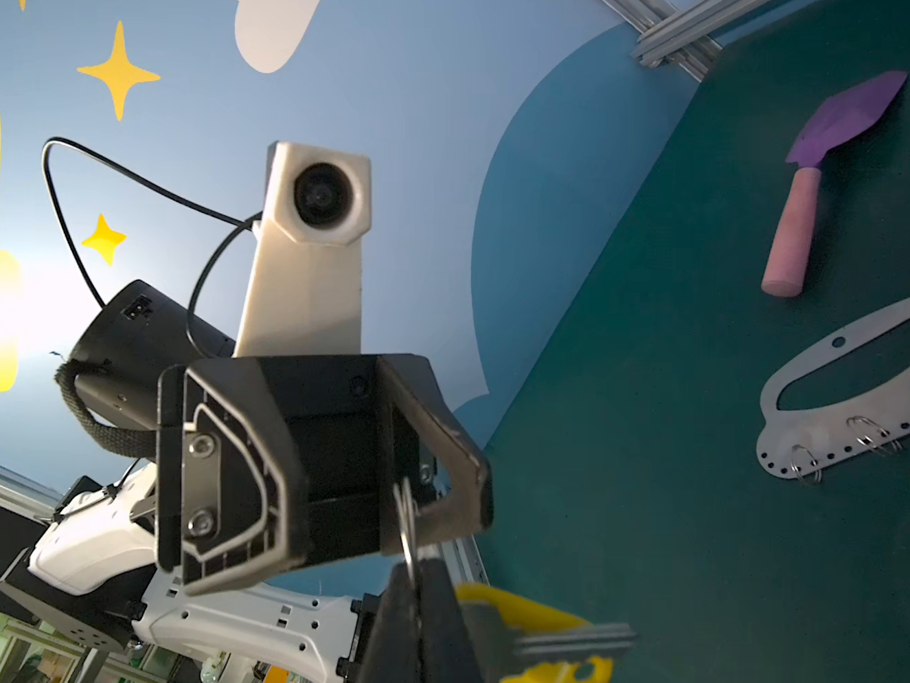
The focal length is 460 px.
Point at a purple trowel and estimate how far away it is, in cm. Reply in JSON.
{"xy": [795, 233], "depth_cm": 36.5}
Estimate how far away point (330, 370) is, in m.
0.164
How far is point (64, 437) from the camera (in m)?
0.676
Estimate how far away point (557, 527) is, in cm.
48.6
